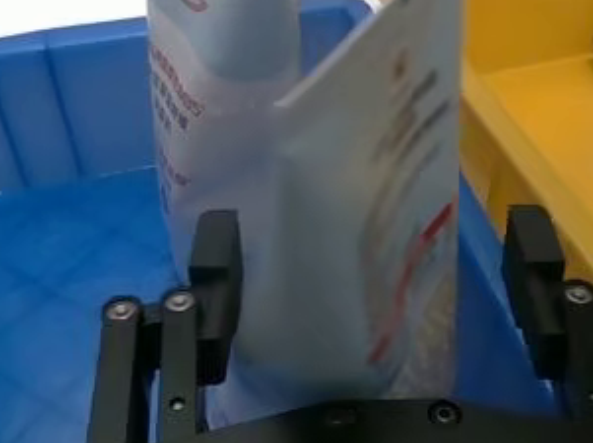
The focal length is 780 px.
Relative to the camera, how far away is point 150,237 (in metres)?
0.308

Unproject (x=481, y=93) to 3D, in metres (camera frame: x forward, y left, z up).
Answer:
(0.257, -0.063, 0.043)

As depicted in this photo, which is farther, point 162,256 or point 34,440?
point 162,256

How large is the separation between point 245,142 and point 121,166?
12.8 cm

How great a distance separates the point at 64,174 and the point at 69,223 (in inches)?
0.97

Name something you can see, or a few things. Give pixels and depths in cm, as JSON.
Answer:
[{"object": "taller pouch", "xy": [209, 2], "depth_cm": 19.3}]

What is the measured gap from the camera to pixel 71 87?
299 mm

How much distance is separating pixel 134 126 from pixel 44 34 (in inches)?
1.98

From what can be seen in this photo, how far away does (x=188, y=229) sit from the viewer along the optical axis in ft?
0.818

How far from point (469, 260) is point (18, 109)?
186 mm

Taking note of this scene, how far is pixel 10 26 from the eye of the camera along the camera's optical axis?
0.426 meters

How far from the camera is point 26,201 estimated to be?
32.1 centimetres

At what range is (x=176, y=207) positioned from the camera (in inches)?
9.71

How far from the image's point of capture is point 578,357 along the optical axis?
0.142m

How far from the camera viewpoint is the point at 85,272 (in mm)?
296

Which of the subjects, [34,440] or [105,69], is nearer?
[34,440]

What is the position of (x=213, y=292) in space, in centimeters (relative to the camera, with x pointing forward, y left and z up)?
(16.0, 1.6, -1.4)
